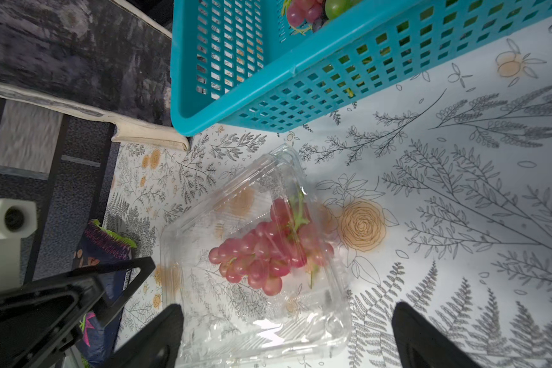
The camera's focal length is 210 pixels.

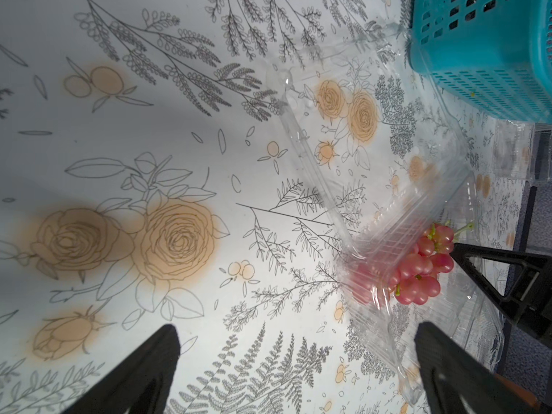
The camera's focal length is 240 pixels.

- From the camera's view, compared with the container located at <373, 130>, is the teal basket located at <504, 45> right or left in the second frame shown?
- Right.
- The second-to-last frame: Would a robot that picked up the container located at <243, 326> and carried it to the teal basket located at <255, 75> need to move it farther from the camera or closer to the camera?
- Closer.
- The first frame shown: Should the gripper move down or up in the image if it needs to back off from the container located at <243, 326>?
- Up.
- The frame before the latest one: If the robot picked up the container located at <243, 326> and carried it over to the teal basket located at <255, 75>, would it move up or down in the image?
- Up.
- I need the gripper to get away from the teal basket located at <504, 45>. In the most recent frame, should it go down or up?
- Down.
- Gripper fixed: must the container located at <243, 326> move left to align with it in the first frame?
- No.
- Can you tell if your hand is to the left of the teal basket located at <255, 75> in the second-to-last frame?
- No.
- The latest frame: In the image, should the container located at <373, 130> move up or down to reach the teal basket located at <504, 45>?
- Up.
